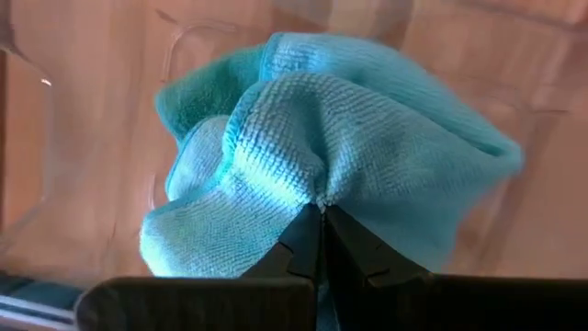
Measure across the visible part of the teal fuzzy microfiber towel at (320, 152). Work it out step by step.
Real size ≈ 13.6 cm
Endpoints: (178, 156), (519, 148)
Size in pixels = √((519 - 178)² + (156 - 148)²) = 341 px
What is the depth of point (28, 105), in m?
0.197
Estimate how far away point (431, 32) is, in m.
0.166
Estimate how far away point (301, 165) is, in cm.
10.0
